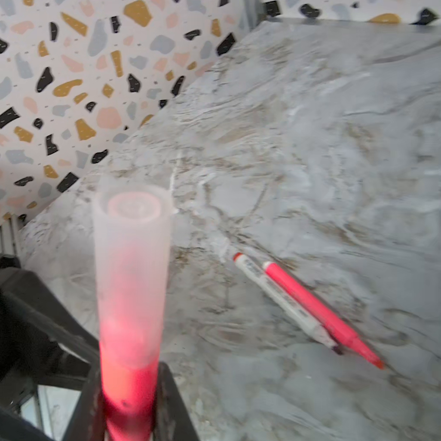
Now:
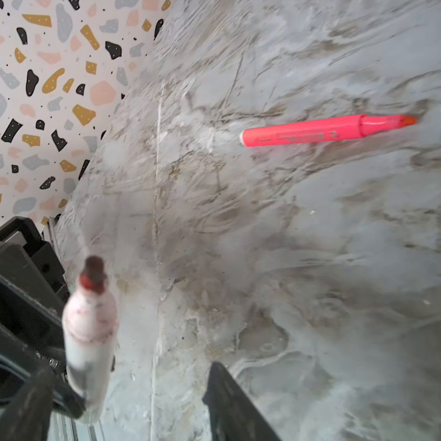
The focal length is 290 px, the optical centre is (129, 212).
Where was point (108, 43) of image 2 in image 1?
[131, 76]
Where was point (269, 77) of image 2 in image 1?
[288, 226]
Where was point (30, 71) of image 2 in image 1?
[48, 69]
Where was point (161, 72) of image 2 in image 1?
[179, 139]
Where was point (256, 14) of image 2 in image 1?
[284, 155]
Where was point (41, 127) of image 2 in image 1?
[38, 126]
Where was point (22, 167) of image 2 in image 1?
[3, 157]
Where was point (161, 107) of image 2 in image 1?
[174, 178]
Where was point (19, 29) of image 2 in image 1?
[52, 24]
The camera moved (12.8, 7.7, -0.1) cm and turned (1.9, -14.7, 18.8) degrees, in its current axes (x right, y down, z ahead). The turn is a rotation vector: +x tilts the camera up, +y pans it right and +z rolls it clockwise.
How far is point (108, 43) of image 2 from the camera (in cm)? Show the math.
Match in image 1: (131, 76)
Lens distortion: small, but non-square pixels can throw off triangulation
Depth ≈ 65.7 cm
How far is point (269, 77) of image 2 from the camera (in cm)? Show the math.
Match in image 1: (288, 226)
Lens distortion: small, but non-square pixels can throw off triangulation
Depth ≈ 29.0 cm
